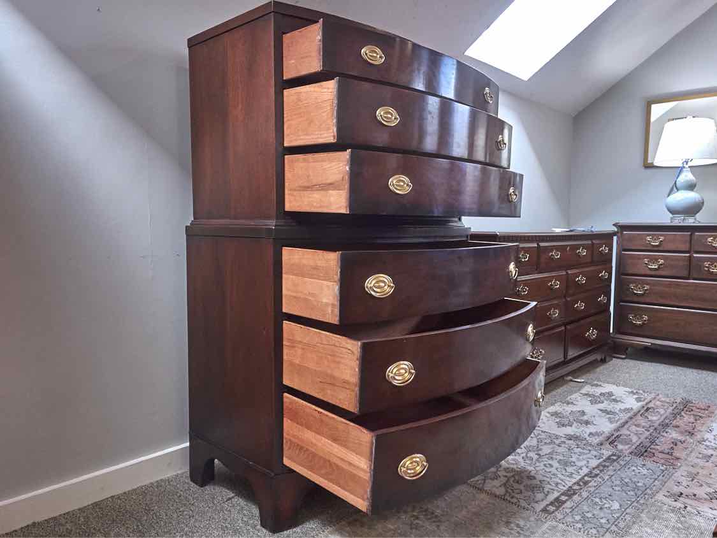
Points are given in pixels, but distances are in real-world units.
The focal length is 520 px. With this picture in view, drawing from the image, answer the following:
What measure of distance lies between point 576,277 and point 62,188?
2.08 m

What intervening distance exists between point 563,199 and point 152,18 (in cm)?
290

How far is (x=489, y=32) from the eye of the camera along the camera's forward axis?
8.20 ft

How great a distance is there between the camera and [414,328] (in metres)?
1.37

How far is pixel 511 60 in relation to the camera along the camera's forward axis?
267 centimetres

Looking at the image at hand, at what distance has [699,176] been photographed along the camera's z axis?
3.06 metres

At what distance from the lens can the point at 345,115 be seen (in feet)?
3.23

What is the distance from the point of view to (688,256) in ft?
8.61

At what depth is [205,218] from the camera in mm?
1319

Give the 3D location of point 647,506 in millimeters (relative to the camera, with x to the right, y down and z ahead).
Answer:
(737, 605, 1326)

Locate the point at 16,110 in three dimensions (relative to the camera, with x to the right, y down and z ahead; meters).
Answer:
(-0.76, -0.35, 1.15)

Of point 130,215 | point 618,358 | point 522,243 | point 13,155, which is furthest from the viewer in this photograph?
point 618,358

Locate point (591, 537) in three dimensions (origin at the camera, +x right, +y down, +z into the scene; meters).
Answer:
(0.53, 0.61, 1.19)

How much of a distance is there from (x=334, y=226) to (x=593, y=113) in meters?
2.91

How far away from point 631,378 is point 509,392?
1678 millimetres

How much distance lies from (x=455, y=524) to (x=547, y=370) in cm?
121

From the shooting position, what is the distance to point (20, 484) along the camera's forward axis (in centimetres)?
121

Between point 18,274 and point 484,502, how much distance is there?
124 centimetres

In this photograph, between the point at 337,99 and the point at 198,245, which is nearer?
the point at 337,99

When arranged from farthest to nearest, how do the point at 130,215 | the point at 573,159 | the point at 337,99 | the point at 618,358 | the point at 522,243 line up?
1. the point at 573,159
2. the point at 618,358
3. the point at 522,243
4. the point at 130,215
5. the point at 337,99

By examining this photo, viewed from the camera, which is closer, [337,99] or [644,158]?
[337,99]

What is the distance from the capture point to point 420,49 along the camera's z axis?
44.2 inches

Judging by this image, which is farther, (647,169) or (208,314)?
(647,169)
